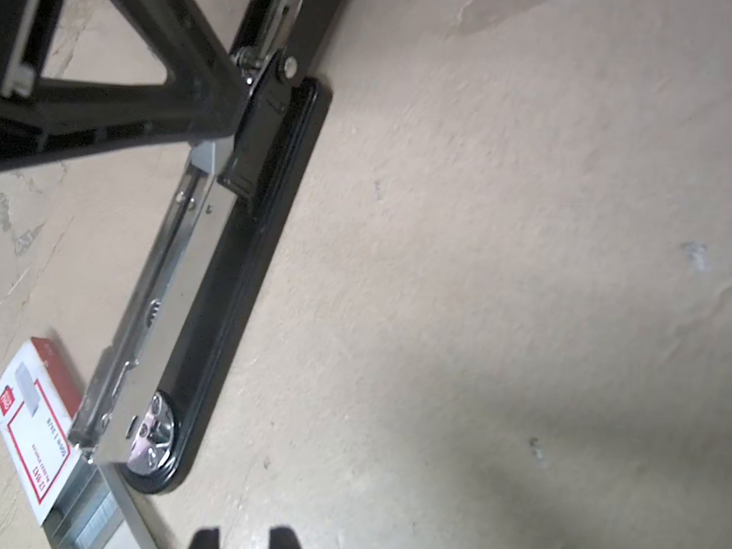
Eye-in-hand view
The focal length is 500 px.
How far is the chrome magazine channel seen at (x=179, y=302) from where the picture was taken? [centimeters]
16.0 cm

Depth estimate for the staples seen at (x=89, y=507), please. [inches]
6.7 in

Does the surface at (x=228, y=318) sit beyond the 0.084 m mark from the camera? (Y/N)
Y

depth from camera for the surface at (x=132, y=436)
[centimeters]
16.0 cm

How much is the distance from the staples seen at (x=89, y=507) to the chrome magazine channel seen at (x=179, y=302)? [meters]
0.085 m

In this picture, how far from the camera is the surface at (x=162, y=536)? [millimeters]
166 mm

